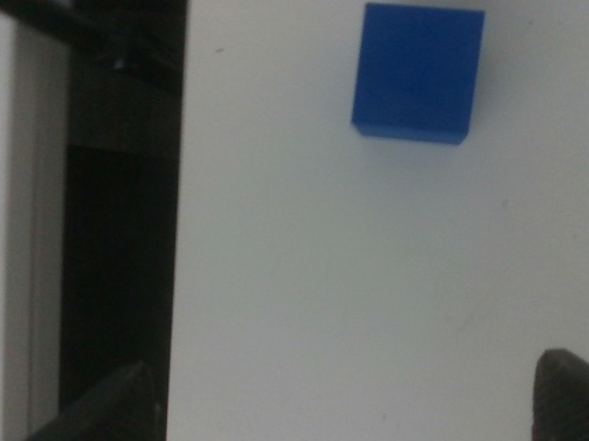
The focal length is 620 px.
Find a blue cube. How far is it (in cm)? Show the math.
Location: (422, 40)
Opposite edges: (359, 65), (475, 79)
Span in the image = √((475 - 359)² + (79 - 65)²) = 117 px
Actual span ≈ 4.6 cm
Depth = focal length · actual span / span in the image = 620 · 4.6 / 117 = 24.4 cm
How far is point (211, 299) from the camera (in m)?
0.309
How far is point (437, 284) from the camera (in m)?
0.295
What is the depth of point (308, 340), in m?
0.312
